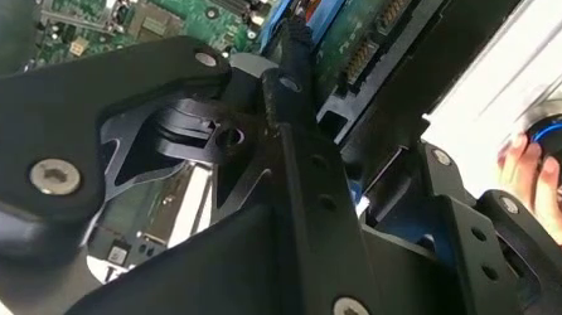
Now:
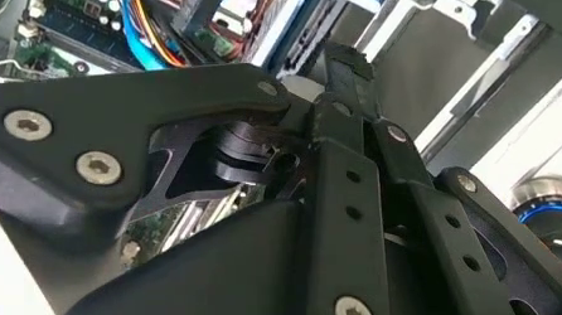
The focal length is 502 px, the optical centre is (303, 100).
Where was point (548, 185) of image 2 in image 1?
[561, 106]
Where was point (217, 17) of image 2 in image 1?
out of view
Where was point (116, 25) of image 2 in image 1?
out of view
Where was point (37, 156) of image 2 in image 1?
on the gripper
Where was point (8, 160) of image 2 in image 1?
on the gripper
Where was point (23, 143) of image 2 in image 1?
on the gripper
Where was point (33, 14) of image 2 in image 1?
out of view
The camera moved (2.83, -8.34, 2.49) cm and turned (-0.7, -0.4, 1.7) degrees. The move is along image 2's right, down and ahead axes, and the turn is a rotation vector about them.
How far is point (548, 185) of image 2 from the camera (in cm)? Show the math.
In image 1: (561, 106)
Lens distortion: small
With the camera's turn undone = (561, 106) rotated by (0.7, 0.4, -1.7) degrees = (565, 92)
Shift in y = 92 - 185 = -93 px
Pixels from centre = 92 - 100 = -8 px
Depth = (focal length * move down - pixels from centre * move ahead) / shift = (502 * (-8.34) - (-8) * 2.49) / (-93) = (-4186.68 - (-19.92)) / (-93) = -4166.76 / (-93) = 44.8 cm
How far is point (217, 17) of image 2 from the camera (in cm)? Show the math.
In image 1: out of view, so can't triangulate
Estimated depth ~ 36.8 cm
